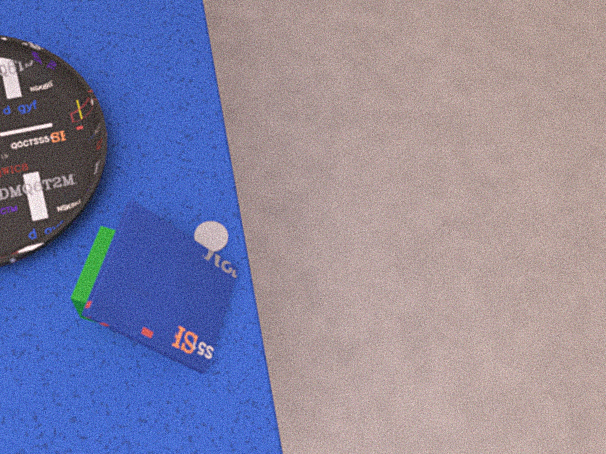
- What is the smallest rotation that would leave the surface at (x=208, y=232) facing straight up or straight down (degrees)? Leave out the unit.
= 0
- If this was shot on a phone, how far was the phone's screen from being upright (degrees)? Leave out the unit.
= 62
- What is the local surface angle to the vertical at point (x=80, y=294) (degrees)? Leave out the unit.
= 89
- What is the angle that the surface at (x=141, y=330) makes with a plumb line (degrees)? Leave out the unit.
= 52
